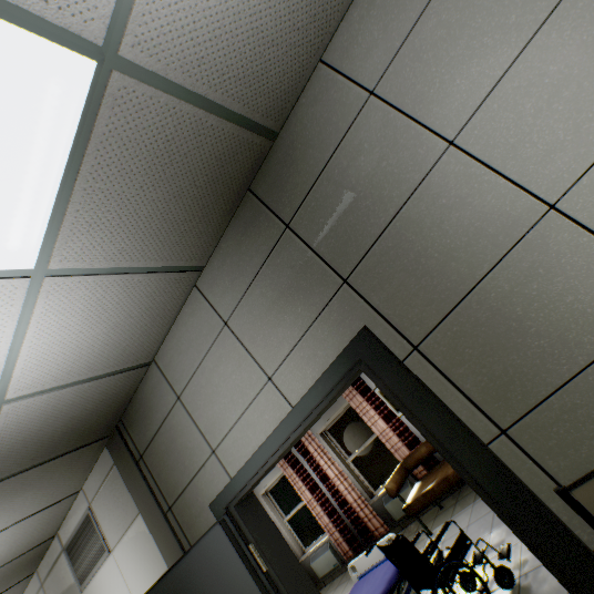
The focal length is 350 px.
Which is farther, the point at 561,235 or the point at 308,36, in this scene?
the point at 308,36

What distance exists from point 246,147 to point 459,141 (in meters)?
1.09

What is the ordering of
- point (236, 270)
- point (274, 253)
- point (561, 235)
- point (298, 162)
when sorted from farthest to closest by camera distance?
point (236, 270) → point (274, 253) → point (298, 162) → point (561, 235)

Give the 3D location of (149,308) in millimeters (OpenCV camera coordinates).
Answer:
(-985, 70, 2385)

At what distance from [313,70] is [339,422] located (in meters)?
7.41

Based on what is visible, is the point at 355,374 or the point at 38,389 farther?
the point at 38,389

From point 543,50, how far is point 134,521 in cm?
428

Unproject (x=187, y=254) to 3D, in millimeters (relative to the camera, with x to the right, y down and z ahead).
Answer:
(-691, -277, 2248)

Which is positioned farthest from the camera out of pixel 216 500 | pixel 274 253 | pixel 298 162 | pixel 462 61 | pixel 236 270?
pixel 216 500

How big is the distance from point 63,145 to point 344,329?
1.49 m

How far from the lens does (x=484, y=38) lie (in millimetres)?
1419

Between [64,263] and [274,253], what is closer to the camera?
[64,263]

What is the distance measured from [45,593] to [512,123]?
262 inches

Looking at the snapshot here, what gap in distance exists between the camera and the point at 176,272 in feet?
7.57

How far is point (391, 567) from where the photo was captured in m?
4.04

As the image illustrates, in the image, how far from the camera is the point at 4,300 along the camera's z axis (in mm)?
1649

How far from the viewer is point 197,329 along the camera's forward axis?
8.49ft

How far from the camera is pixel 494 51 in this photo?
140 cm

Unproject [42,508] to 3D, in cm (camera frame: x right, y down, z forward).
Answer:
(-240, 198, 349)

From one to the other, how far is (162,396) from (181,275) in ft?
3.68

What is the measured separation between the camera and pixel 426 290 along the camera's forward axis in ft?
5.44

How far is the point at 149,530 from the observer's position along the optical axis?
3.11 metres

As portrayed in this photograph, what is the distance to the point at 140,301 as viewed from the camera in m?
2.28
